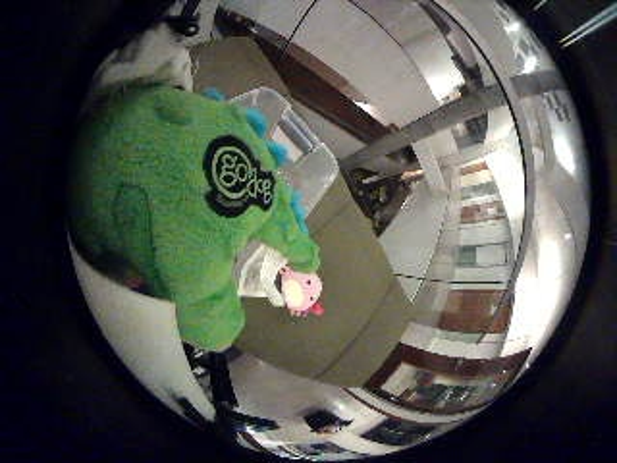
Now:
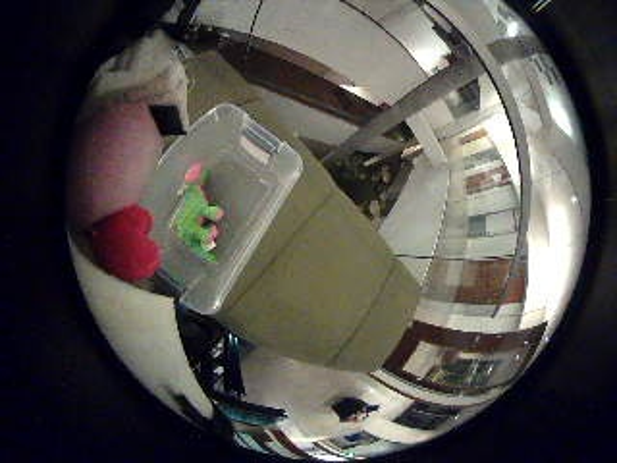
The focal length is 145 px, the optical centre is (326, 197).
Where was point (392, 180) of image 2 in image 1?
[388, 201]
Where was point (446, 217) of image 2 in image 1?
[439, 243]
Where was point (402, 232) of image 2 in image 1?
[395, 253]
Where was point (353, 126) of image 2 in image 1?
[361, 143]
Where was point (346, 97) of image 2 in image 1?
[357, 113]
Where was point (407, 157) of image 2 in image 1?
[406, 180]
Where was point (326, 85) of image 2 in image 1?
[341, 99]
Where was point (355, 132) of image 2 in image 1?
[361, 148]
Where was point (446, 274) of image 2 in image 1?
[432, 300]
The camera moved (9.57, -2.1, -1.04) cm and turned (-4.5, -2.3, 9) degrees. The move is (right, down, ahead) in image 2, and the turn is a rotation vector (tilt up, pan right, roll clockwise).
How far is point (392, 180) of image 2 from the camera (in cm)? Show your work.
Match in image 1: (388, 201)
Lens distortion: small
With the camera's turn undone = (388, 201) rotated by (4.5, 2.3, -9) degrees = (394, 179)
Shift in x = 394 - 392 = 2 px, too small to triangulate
Depth by eye ≈ 552.6 cm
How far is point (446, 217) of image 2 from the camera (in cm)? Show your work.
Match in image 1: (439, 243)
Lens distortion: too large to triangulate
Depth by eye ≈ 254.2 cm
